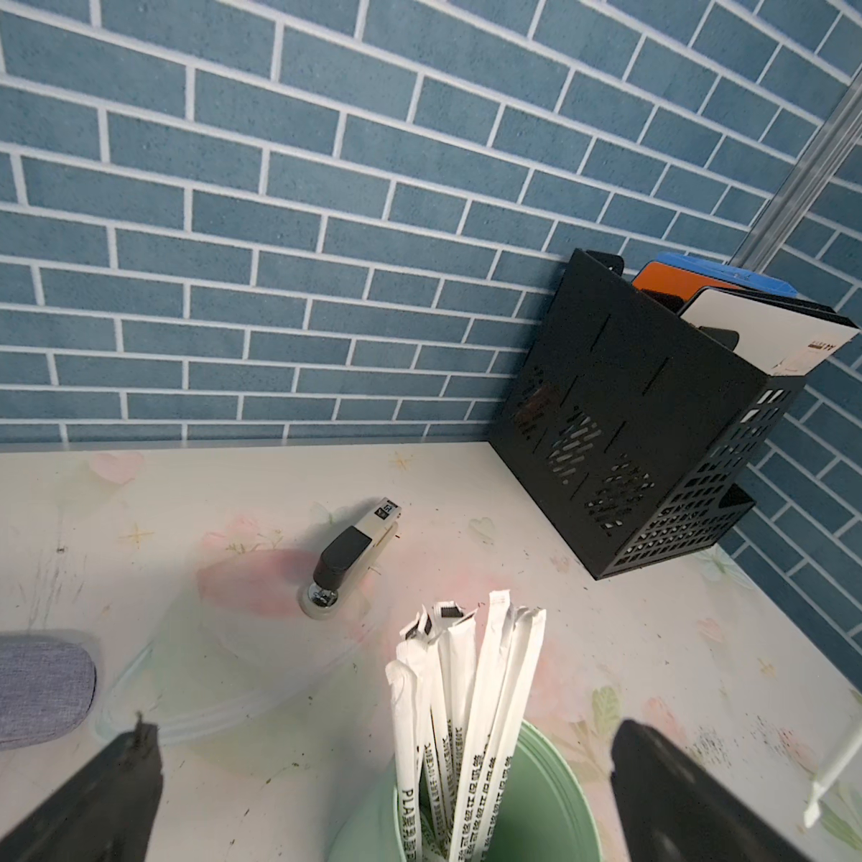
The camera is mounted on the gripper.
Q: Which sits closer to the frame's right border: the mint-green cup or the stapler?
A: The mint-green cup
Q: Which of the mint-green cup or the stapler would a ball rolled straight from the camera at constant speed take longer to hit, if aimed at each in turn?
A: The stapler
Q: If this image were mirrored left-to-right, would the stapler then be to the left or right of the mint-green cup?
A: Right
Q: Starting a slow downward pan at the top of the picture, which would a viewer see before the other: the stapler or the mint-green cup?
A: The stapler
